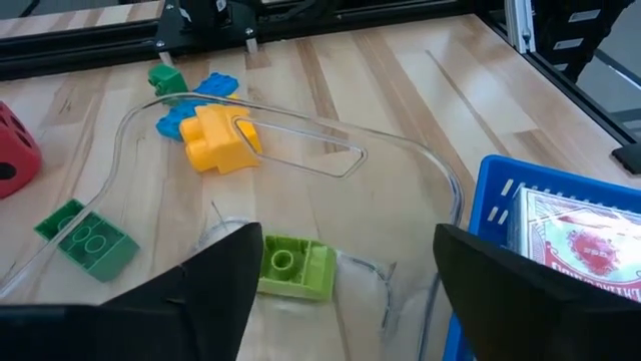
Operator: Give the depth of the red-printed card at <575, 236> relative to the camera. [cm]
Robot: 16.5 centimeters or so.
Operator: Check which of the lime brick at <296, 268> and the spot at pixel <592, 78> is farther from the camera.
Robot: That would be the spot at pixel <592, 78>.
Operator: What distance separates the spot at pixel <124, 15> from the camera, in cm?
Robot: I'd estimate 49.5 centimeters.
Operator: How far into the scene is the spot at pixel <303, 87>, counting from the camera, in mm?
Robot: Roughly 356 millimeters.
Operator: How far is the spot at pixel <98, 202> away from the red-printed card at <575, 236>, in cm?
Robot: It comes to 33.5 centimeters.
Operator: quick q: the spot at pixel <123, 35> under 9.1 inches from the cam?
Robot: no
